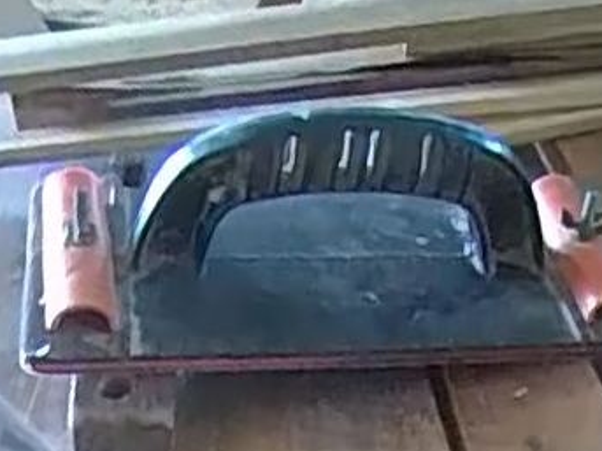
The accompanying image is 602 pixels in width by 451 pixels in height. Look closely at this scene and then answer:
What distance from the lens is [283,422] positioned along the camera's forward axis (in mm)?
387

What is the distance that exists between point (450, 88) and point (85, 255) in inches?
9.14

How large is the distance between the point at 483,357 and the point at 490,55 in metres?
0.219

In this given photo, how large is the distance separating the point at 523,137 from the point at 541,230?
0.123 m

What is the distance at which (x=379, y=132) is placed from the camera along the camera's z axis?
39.3cm

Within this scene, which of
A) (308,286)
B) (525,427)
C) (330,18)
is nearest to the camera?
(525,427)

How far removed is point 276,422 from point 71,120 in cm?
23.9

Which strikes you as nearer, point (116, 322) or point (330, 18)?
point (116, 322)

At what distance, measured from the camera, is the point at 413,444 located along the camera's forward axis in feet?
1.241

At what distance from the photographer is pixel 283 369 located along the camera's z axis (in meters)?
0.392

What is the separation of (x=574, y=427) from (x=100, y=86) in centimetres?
28.9

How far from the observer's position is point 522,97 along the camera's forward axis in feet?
1.833

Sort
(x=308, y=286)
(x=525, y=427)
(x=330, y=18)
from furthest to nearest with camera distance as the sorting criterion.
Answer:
(x=330, y=18) → (x=308, y=286) → (x=525, y=427)

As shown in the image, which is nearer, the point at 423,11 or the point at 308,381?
the point at 308,381

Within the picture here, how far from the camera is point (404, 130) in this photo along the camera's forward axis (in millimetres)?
391

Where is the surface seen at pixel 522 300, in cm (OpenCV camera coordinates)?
(8.3, 2.8, 42.4)

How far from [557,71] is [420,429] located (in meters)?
0.259

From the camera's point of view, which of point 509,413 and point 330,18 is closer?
point 509,413

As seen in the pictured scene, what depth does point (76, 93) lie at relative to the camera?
0.560 m

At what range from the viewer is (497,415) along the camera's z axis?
0.388 meters

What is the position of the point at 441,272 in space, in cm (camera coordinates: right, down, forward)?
(5.3, 1.8, 42.7)

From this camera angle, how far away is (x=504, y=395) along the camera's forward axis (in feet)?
1.296

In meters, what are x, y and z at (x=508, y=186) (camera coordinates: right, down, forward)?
(0.077, -0.014, 0.418)
